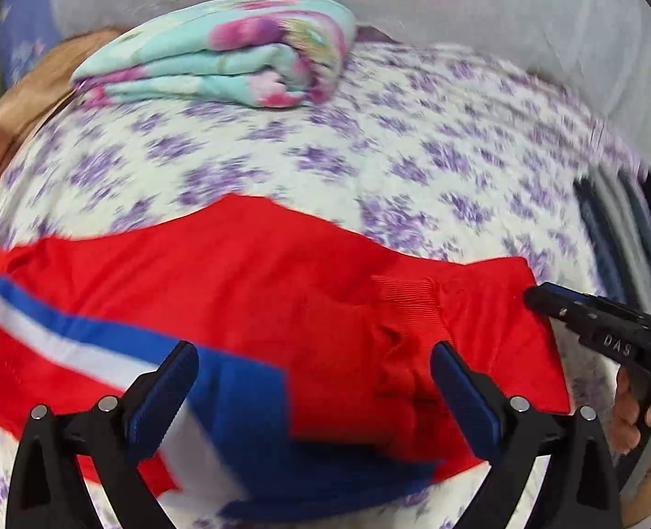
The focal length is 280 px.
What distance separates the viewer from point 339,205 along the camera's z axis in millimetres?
226

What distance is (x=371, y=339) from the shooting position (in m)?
0.15

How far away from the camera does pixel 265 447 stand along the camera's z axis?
4.56 inches

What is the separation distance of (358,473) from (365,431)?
2.4 centimetres

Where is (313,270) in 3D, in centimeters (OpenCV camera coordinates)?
(-0.8, 0.4, 17.8)

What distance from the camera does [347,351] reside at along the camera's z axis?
143mm

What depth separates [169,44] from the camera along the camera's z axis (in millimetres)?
248

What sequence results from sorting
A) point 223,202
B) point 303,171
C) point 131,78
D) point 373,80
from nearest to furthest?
point 223,202, point 303,171, point 131,78, point 373,80

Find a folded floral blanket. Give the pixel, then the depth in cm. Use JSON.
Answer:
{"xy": [223, 64], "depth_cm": 27.4}

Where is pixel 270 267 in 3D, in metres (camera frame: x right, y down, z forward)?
(-0.034, 0.002, 0.174)

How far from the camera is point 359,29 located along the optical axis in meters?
0.52

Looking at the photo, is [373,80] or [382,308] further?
[373,80]

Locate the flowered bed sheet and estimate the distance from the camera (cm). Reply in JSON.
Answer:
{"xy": [362, 147], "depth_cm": 29.8}

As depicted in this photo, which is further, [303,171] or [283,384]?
[303,171]

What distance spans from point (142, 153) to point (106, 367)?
0.711ft

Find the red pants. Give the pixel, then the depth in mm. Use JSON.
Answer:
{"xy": [233, 280], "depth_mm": 165}

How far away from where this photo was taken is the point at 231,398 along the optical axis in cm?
12.9

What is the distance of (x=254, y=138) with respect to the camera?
26.3 centimetres

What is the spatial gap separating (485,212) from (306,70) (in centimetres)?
26.0

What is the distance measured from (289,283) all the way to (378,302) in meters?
0.05
